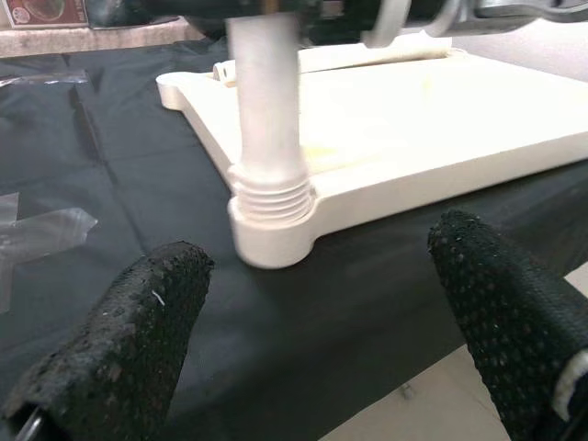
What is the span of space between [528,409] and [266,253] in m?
0.186

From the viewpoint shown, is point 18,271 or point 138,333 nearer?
point 138,333

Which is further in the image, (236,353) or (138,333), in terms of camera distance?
(236,353)

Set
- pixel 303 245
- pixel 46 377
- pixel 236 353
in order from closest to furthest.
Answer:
pixel 46 377 < pixel 236 353 < pixel 303 245

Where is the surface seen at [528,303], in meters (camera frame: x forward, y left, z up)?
(0.065, -0.038, -0.014)

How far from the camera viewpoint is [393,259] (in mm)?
264

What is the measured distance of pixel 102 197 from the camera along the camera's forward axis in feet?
1.022

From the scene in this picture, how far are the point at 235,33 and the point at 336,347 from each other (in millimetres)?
180

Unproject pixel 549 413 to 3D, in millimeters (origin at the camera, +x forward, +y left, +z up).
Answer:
(60, -39, -30)

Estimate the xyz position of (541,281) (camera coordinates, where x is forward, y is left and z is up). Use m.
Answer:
(0.067, -0.042, -0.010)

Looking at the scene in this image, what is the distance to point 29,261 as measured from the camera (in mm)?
246

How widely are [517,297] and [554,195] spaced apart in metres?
0.326

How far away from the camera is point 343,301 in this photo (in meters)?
0.237

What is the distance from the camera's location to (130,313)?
6.4cm

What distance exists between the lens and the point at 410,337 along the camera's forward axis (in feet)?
0.884

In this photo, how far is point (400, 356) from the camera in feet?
0.888

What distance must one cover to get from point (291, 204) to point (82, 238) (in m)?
0.162

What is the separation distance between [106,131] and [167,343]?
0.416 meters

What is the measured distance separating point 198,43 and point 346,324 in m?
0.791

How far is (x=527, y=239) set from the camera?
0.309 m

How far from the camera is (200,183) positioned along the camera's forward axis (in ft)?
1.099

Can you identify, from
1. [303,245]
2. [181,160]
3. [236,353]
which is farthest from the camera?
[181,160]

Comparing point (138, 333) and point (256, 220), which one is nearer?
point (138, 333)
